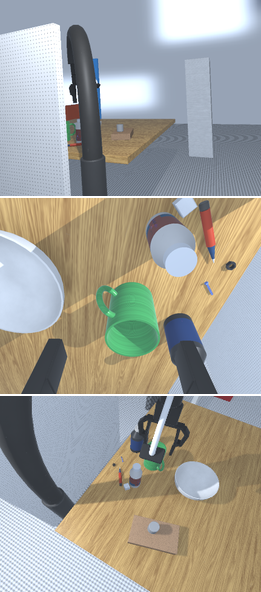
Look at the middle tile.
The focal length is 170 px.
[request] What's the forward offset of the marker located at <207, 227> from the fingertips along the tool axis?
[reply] The marker located at <207, 227> is 19.2cm ahead.
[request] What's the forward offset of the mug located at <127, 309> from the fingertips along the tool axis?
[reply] The mug located at <127, 309> is 12.5cm ahead.
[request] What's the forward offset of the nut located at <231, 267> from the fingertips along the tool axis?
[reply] The nut located at <231, 267> is 19.7cm ahead.
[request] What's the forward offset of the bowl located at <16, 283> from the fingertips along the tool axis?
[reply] The bowl located at <16, 283> is 20.5cm ahead.
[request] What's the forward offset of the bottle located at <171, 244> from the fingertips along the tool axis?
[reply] The bottle located at <171, 244> is 9.9cm ahead.
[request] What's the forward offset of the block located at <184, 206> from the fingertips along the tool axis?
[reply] The block located at <184, 206> is 18.6cm ahead.
